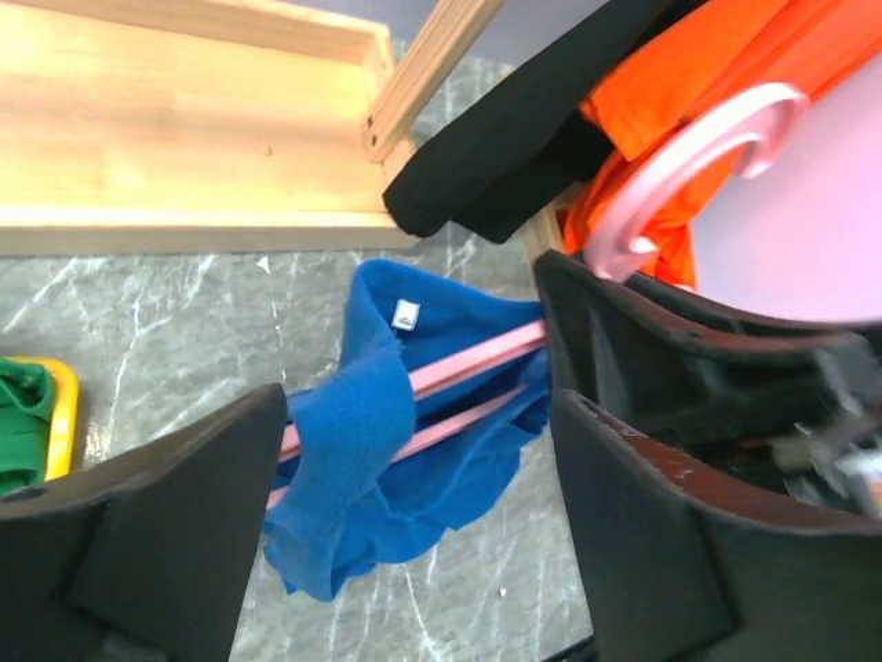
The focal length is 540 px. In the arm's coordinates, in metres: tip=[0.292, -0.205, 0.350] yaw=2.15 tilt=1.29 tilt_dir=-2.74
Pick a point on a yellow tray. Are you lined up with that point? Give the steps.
Yellow tray: pixel (62, 428)
Where the gripper would land, going straight down: (361, 422)
Gap right in the picture ≈ -0.104 m
Gap up in the picture ≈ 0.024 m
Picture right, in the arm's axes = (cos(yaw), sin(yaw)) = (cos(2.15), sin(2.15)) = (-0.547, 0.837)
Picture up, in the arm's axes = (-sin(yaw), cos(yaw)) = (-0.837, -0.547)
Move = gap right × picture right + gap up × picture up = -0.104 × (-0.547, 0.837) + 0.024 × (-0.837, -0.547) = (0.037, -0.100) m
Goal = tip + move = (0.292, -0.205) + (0.037, -0.100) = (0.329, -0.305) m
Distance to move = √(0.037² + (-0.100)²) = 0.107 m
Lined up (within 0.02 m)? 0.107 ≥ 0.02, so no
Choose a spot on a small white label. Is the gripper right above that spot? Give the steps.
Small white label: pixel (405, 316)
Where the gripper would land, going straight down: (361, 422)
Gap right in the picture ≈ 0.045 m
Gap up in the picture ≈ 0.071 m
Picture right, in the arm's axes = (cos(yaw), sin(yaw)) = (cos(2.15), sin(2.15)) = (-0.547, 0.837)
Picture up, in the arm's axes = (-sin(yaw), cos(yaw)) = (-0.837, -0.547)
Move = gap right × picture right + gap up × picture up = 0.045 × (-0.547, 0.837) + 0.071 × (-0.837, -0.547) = (-0.084, -0.001) m
Goal = tip + move = (0.292, -0.205) + (-0.084, -0.001) = (0.208, -0.206) m
Distance to move = √((-0.084)² + (-0.001)²) = 0.084 m
Lined up (within 0.02 m)? 0.084 ≥ 0.02, so no
